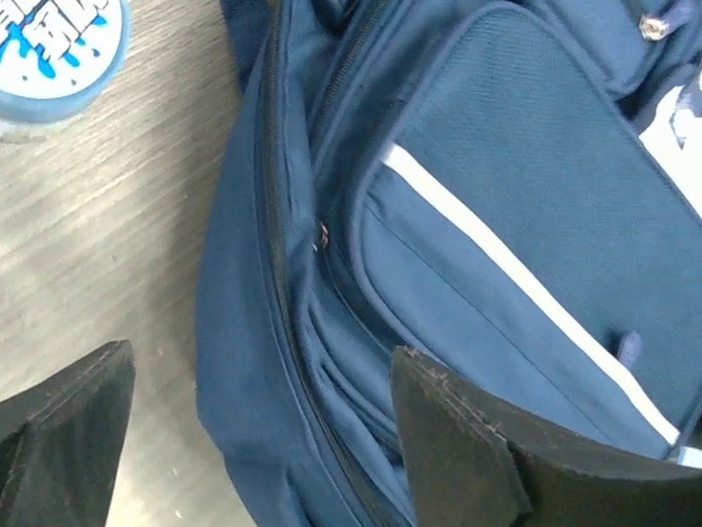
the round blue-and-white tin @ (21, 40) camera distance (inches): 7
estimated depth of the surface at (685, 8) (inches): 13
camera proximity the surface at (84, 517) vs the surface at (258, 461): surface at (84, 517)
the surface at (335, 305) camera range (inches): 9
camera-to-surface at (439, 299) distance (inches): 10
the surface at (564, 63) depth from viewpoint (inches): 11
